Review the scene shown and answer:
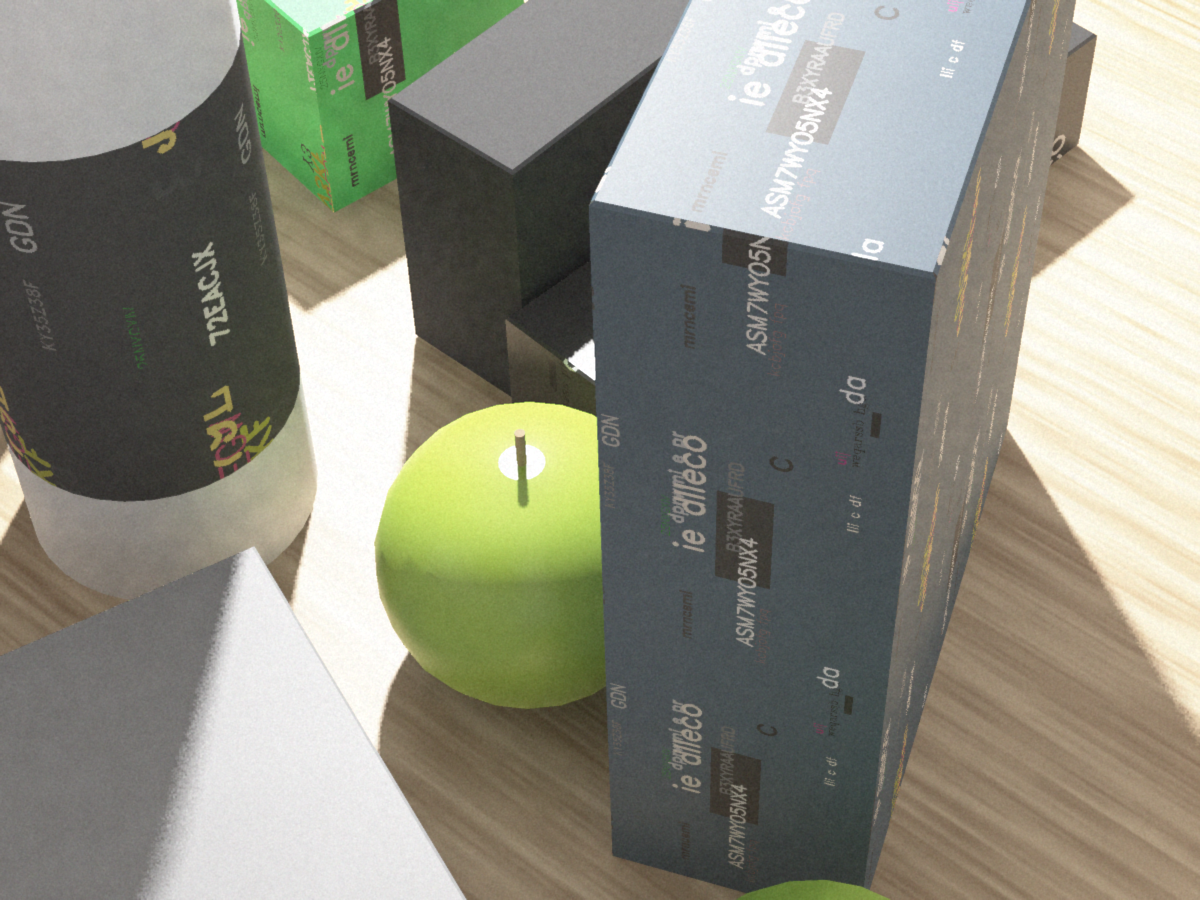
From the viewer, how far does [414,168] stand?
0.607 metres

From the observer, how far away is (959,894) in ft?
1.774

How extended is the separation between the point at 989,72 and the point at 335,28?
28.1 centimetres

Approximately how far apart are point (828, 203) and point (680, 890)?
0.686 feet

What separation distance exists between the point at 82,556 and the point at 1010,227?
0.819 feet

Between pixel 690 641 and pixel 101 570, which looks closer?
pixel 690 641

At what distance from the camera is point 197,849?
1.606 ft

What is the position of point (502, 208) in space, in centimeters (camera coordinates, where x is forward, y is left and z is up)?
(59.0, 2.4, 6.0)

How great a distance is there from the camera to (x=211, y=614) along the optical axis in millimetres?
530

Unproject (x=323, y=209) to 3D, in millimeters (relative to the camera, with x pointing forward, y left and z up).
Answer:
(697, 82, 71)

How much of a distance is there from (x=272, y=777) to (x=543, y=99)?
0.629 feet

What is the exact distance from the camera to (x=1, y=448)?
0.637 m

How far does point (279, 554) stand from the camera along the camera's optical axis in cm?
61.1

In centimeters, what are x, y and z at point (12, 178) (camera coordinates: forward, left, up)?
(49.3, 12.3, 5.7)

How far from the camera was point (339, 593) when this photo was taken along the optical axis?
0.602m

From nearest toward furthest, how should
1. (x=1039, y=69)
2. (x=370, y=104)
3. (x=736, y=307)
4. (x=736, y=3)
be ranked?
(x=736, y=307)
(x=736, y=3)
(x=1039, y=69)
(x=370, y=104)

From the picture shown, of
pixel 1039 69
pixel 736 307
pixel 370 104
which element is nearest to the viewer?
pixel 736 307

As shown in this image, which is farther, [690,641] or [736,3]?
[690,641]

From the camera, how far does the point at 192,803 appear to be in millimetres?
497

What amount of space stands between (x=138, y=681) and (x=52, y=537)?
93 mm

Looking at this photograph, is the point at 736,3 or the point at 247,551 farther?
the point at 247,551

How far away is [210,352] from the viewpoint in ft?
1.789

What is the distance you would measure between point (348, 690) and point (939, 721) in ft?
0.476
